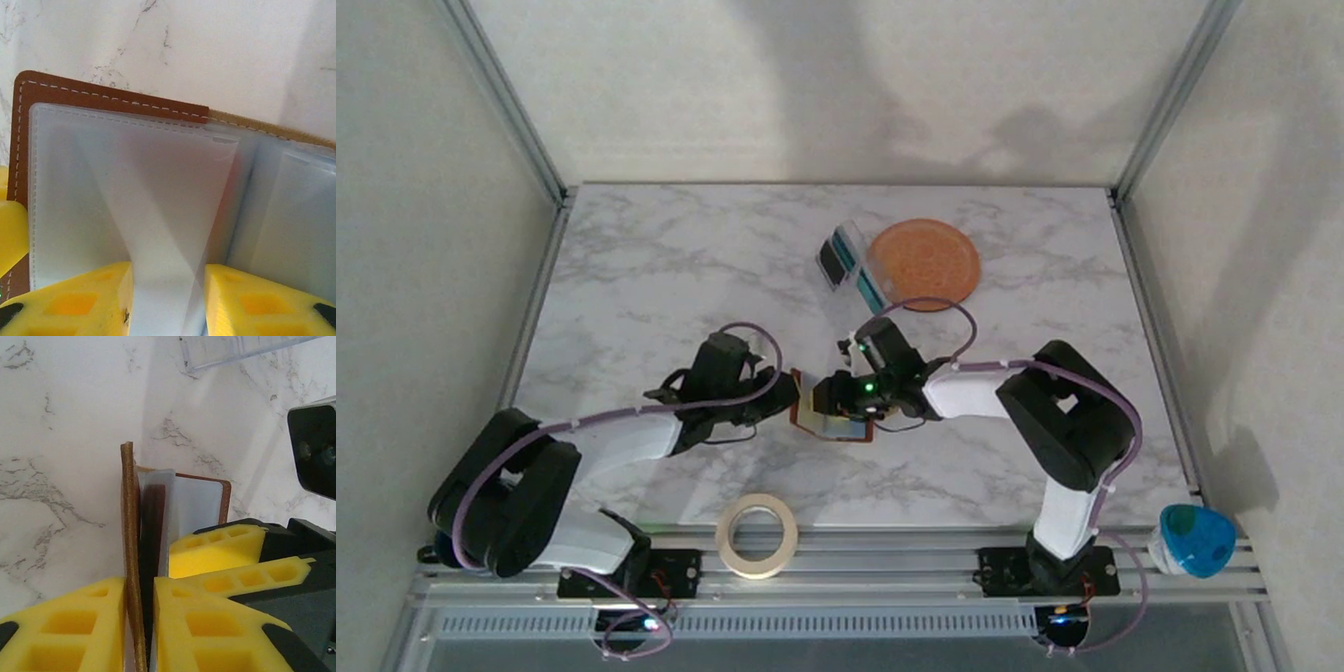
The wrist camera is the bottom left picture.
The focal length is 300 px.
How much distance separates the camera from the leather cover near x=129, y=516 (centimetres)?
8.2 cm
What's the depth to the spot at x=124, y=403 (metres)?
0.145 m
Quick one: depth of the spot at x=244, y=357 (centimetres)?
21.9 cm
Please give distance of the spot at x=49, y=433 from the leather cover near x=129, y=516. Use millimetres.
60 mm
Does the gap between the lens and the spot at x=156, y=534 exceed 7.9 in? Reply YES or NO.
NO
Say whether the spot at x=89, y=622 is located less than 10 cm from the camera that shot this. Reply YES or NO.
YES
